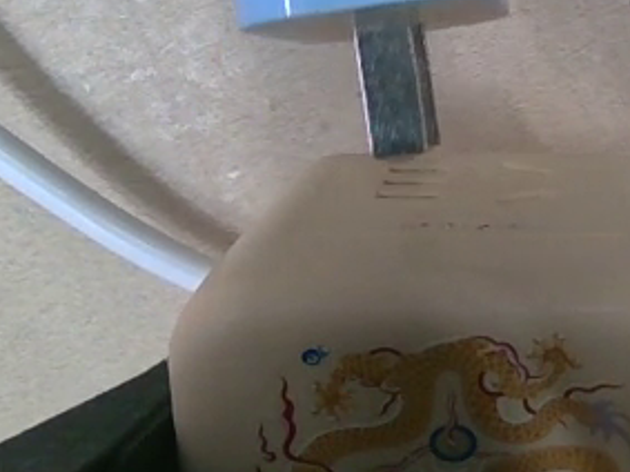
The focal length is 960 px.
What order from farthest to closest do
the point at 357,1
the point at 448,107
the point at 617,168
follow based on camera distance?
the point at 448,107 → the point at 617,168 → the point at 357,1

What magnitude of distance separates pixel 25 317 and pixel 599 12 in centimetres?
12.6

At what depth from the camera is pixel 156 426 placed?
102 mm

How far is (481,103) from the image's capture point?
6.87 inches

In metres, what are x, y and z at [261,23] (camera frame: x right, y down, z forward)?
(-0.005, -0.021, 0.098)

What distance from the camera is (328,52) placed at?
0.179 m

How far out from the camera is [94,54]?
0.189m

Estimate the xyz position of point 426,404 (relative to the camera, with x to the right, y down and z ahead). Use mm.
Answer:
(11, 16, 93)

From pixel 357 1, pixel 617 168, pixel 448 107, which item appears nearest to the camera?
pixel 357 1

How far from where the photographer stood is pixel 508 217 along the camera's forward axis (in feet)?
0.356

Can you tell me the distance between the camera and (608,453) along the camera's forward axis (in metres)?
0.091

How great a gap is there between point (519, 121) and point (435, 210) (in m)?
0.069

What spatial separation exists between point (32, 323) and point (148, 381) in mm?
99

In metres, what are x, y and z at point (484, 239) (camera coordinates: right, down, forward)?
(0.018, 0.000, 0.103)

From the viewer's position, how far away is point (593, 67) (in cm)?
16.8

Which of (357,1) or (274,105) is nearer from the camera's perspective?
(357,1)

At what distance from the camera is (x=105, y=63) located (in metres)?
0.189

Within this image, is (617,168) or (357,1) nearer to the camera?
(357,1)

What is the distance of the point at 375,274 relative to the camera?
0.098 metres

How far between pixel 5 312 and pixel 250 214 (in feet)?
0.174

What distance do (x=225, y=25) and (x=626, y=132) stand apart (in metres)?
0.077

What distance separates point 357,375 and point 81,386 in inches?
4.90
